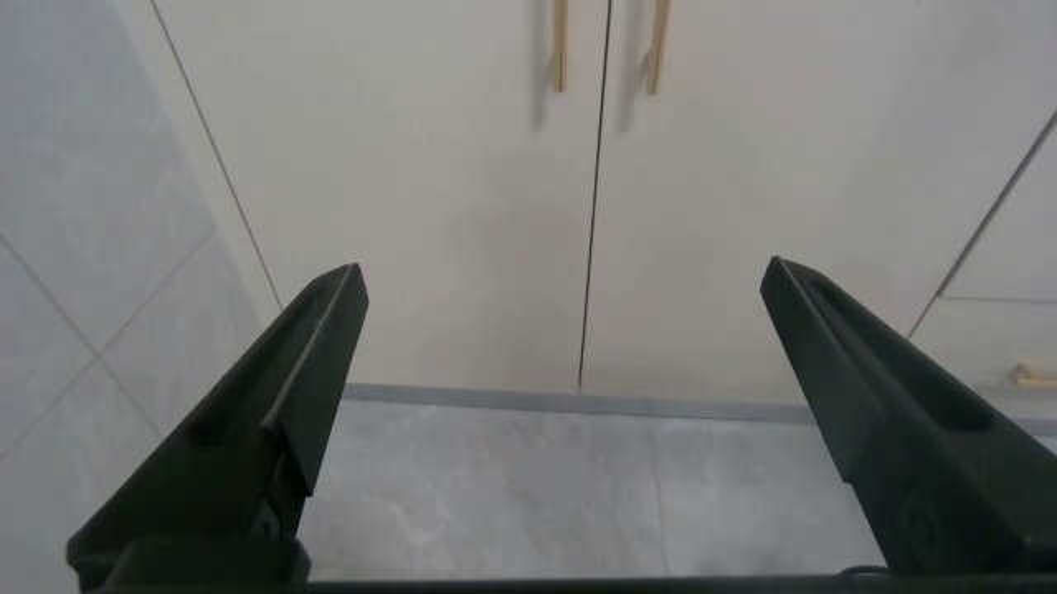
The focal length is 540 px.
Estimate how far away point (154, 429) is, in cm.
53.7
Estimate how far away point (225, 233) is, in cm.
59.3
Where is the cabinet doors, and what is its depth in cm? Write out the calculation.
Pixel: (744, 165)
Edges: (598, 202), (991, 202)
Span in the image = 991 - 598 = 393 px
Actual span ≈ 40.0 cm
Distance from the camera = focal length · actual span / span in the image = 540 · 40.0 / 393 = 55.0 cm
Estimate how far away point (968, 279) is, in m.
0.606
